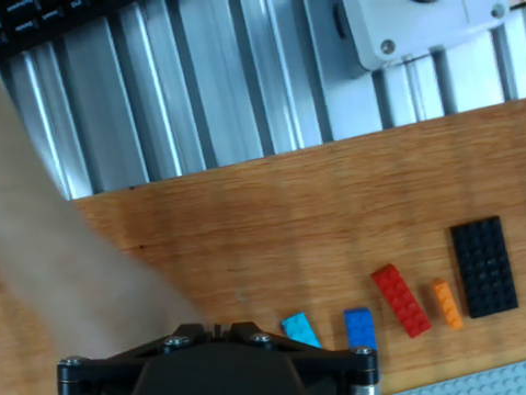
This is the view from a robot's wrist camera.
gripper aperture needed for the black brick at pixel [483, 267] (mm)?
~33 mm.
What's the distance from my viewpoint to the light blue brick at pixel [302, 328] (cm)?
~34 cm.
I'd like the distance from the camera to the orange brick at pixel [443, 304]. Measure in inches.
~13 in.
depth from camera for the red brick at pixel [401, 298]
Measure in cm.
~33 cm.
